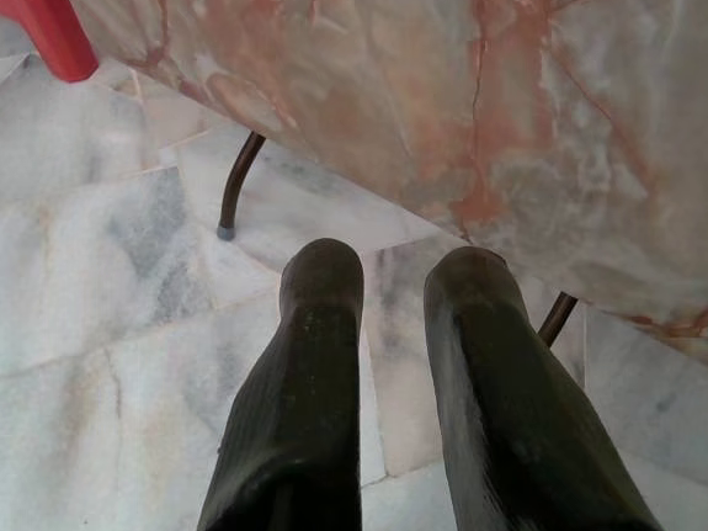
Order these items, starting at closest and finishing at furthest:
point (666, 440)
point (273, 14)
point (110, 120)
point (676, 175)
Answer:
point (676, 175)
point (273, 14)
point (666, 440)
point (110, 120)

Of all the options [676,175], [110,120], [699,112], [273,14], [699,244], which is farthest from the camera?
[110,120]

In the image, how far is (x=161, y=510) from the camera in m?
0.602

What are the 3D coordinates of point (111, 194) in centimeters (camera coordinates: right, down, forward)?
(-38.2, -11.3, 77.6)

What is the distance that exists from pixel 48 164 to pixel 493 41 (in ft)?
2.461

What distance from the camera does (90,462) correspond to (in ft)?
2.033

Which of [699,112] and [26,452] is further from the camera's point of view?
[26,452]

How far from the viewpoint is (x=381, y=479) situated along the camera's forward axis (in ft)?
2.051

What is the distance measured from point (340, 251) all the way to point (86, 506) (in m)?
0.663

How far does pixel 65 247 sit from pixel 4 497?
0.337m

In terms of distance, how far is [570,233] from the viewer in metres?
0.427

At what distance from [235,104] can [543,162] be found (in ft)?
1.112

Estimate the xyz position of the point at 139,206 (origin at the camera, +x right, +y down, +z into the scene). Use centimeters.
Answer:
(-33.3, -9.3, 76.8)

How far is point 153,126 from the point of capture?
2.733 feet

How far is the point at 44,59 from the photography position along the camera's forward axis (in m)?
0.837

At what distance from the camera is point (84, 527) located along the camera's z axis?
591 millimetres

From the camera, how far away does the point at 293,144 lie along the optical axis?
1.789 feet

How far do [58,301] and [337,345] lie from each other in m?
0.760

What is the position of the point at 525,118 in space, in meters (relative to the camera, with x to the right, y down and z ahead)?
(0.128, -0.110, 0.363)

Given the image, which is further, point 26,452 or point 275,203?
point 275,203

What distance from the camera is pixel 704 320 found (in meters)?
0.421

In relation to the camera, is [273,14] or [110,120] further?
[110,120]

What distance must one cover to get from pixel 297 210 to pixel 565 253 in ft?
1.447
